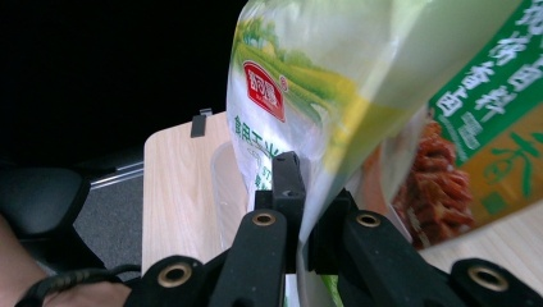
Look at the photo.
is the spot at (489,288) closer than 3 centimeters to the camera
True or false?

False.

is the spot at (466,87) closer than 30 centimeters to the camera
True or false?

True.

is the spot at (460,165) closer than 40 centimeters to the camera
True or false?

True.

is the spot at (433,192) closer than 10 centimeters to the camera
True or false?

False.

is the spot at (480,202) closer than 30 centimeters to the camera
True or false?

True.

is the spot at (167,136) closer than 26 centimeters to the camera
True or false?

False.

